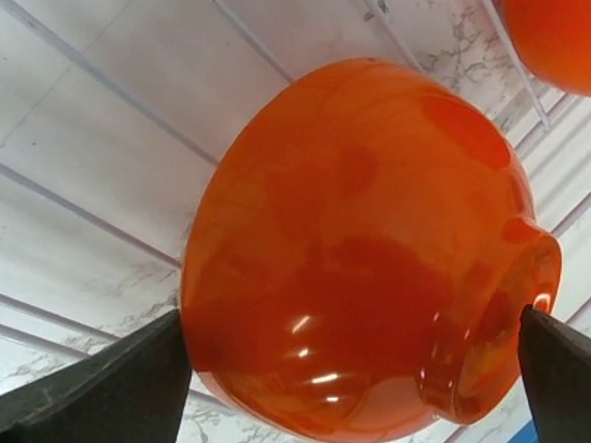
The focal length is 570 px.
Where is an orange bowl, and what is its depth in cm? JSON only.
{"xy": [369, 256], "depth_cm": 12.3}
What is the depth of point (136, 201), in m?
0.176
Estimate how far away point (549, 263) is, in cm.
14.5
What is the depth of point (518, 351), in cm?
15.0
